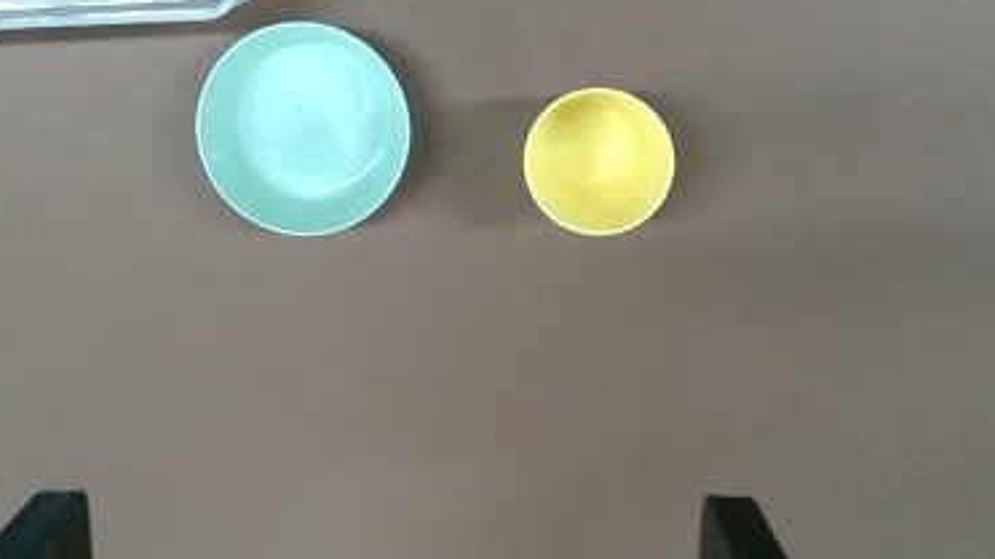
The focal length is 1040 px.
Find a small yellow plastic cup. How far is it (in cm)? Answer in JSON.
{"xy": [597, 153], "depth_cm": 59.6}
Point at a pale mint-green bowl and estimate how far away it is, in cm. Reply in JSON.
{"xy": [300, 113], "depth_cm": 61.5}
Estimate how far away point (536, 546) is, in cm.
65.2
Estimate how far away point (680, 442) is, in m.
0.639
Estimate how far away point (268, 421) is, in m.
0.645
